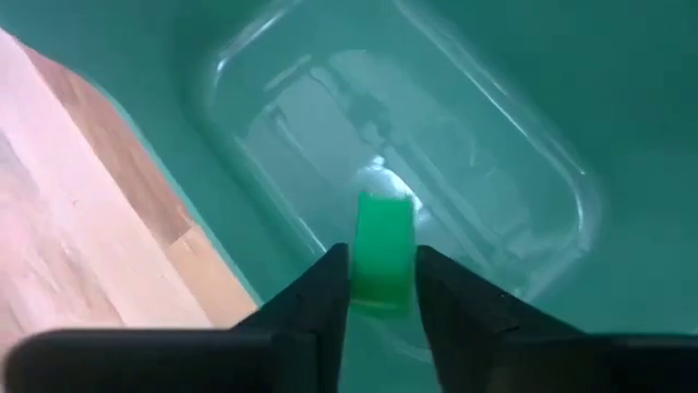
Between the surface at column 464, row 277 and the surface at column 650, row 237, the object deeper in the scene is the surface at column 650, row 237.
distance from the surface at column 650, row 237 to the surface at column 87, row 183 is roughly 31.6 cm
Between the surface at column 87, row 183 and the surface at column 289, row 281, the one closer to the camera is the surface at column 289, row 281.
